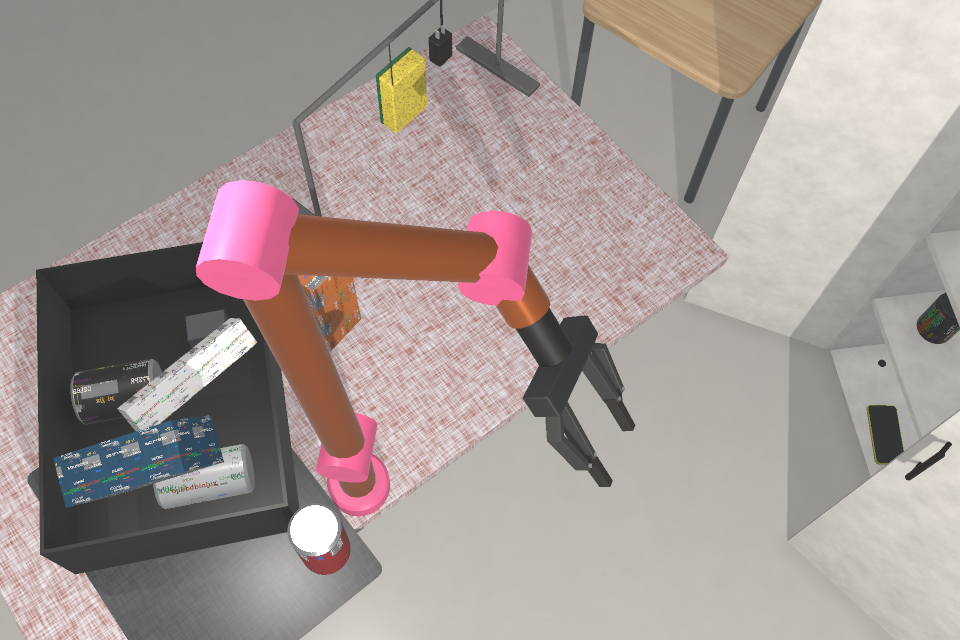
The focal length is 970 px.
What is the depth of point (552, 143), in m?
1.60
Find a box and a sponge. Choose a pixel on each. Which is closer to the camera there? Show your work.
Box: pixel (138, 459), depth ≈ 116.7 cm
Sponge: pixel (403, 90), depth ≈ 143.7 cm
Compare the depths: 116.7 < 143.7
Answer: box
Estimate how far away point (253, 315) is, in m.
0.82
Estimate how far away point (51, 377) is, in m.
1.31
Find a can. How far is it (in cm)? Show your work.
Location: (210, 480)
Edge pixels: (153, 486), (252, 467)
Apparent size = √((252 - 153)² + (486 - 467)²) = 101 px
Actual size ≈ 12.9 cm
Depth = focal length × actual size / apparent size = 970 × 12.9 / 101 = 123.9 cm
